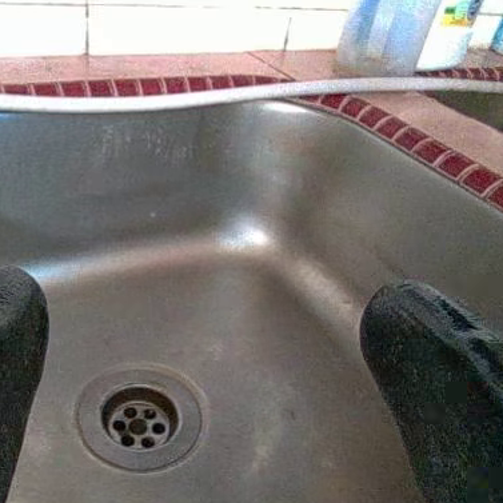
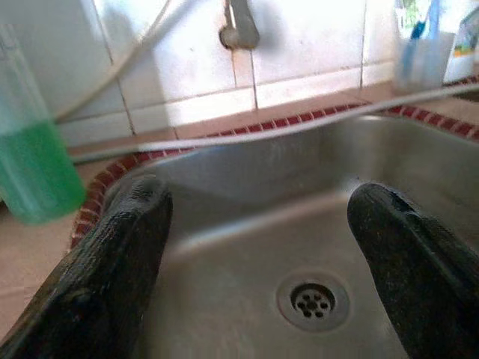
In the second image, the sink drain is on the right.
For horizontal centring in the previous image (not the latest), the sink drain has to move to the right.
